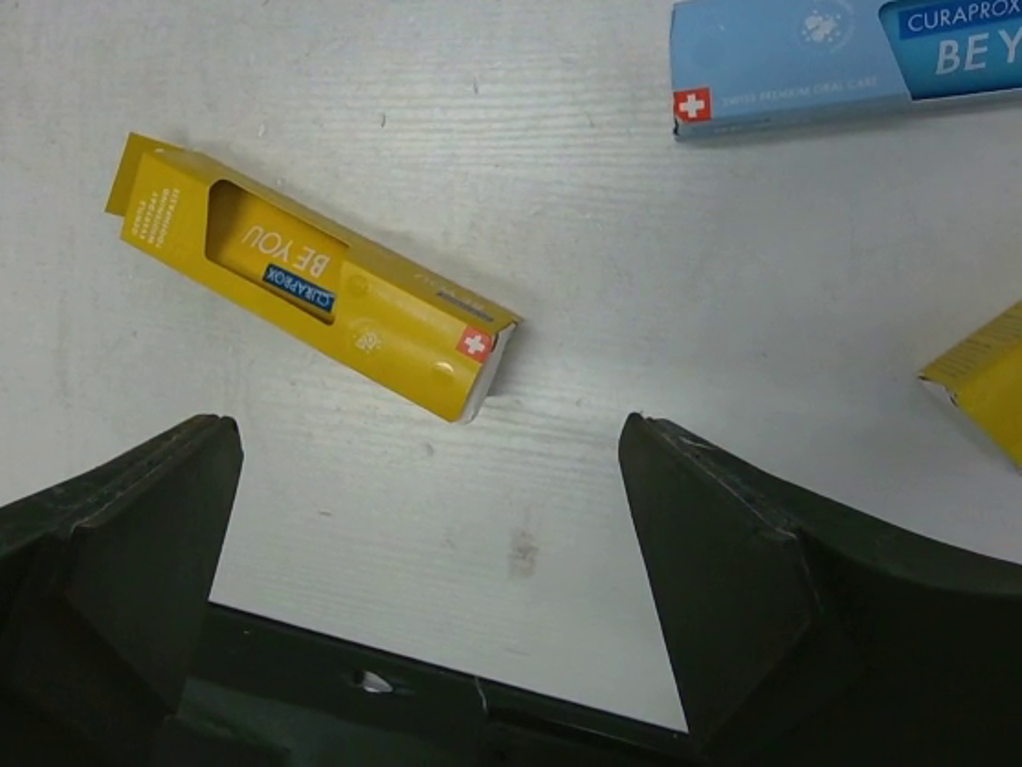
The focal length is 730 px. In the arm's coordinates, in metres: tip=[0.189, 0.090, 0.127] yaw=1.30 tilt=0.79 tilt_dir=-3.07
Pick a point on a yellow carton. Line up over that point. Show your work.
Yellow carton: at (384, 316)
Going straight down, the gripper lands at: (531, 329)
Error right in the picture ≈ -0.047 m
Error up in the picture ≈ 0.007 m
Picture right, in the arm's axes = (cos(yaw), sin(yaw)) = (cos(1.30), sin(1.30)) = (0.267, 0.964)
Picture up, in the arm's axes = (-sin(yaw), cos(yaw)) = (-0.964, 0.267)
Move = error right × picture right + error up × picture up = -0.047 × (0.267, 0.964) + 0.007 × (-0.964, 0.267) = (-0.019, -0.043) m
Goal = tip + move = (0.189, 0.090) + (-0.019, -0.043) = (0.170, 0.047) m
Distance to move = √((-0.019)² + (-0.043)²) = 0.047 m
Lined up already (within 0.02 m)? 0.047 ≥ 0.02, so no
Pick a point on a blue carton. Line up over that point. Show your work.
Blue carton: at (918, 32)
Going straight down, the gripper lands at: (531, 329)
Error right in the picture ≈ 0.112 m
Error up in the picture ≈ 0.094 m
Picture right, in the arm's axes = (cos(yaw), sin(yaw)) = (cos(1.30), sin(1.30)) = (0.267, 0.964)
Picture up, in the arm's axes = (-sin(yaw), cos(yaw)) = (-0.964, 0.267)
Move = error right × picture right + error up × picture up = 0.112 × (0.267, 0.964) + 0.094 × (-0.964, 0.267) = (-0.061, 0.133) m
Goal = tip + move = (0.189, 0.090) + (-0.061, 0.133) = (0.128, 0.223) m
Distance to move = √((-0.061)² + 0.133²) = 0.146 m
Lined up already (within 0.02 m)? 0.146 ≥ 0.02, so no
